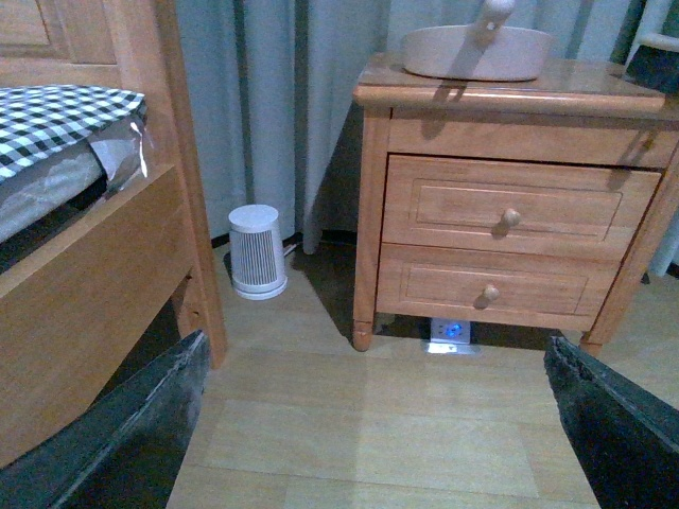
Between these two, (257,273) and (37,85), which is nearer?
(37,85)

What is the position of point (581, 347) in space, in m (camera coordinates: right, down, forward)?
(0.438, 0.157, 0.758)

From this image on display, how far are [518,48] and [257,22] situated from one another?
51.4 centimetres

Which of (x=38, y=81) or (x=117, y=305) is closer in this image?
(x=117, y=305)

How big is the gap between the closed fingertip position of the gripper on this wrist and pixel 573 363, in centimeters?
4.3

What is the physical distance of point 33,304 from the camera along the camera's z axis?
330 millimetres

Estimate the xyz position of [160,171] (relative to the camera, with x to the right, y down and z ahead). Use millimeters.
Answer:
(-224, -112, 530)

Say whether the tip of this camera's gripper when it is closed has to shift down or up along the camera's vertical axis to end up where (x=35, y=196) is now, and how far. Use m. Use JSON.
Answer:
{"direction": "up", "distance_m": 0.079}

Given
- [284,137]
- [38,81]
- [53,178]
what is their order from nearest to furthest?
[53,178], [38,81], [284,137]

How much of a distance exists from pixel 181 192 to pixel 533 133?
1.594ft

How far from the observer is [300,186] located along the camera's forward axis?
1.03 m

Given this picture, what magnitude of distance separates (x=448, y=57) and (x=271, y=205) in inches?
21.84

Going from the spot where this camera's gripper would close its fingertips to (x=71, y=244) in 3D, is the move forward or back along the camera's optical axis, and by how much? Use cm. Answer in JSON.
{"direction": "forward", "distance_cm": 26.4}

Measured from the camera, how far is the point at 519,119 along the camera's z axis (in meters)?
0.56

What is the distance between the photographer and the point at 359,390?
0.75 m

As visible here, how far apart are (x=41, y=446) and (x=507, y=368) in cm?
82.9

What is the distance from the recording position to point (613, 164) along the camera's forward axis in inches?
22.97

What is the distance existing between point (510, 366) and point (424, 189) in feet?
1.29

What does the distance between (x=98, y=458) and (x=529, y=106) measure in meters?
0.60

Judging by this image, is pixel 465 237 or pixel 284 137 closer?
pixel 465 237

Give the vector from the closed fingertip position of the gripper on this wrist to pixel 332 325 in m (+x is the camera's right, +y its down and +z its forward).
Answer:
(-0.022, 0.116, 0.795)

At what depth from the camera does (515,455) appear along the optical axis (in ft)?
2.12

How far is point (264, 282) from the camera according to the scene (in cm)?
92.0

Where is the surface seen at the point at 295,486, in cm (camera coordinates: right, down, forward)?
(-6.3, 32.6, 60.6)

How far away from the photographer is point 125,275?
17.80 inches

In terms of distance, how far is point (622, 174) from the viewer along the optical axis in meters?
0.59

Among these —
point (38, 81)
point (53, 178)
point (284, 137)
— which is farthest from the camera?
point (284, 137)
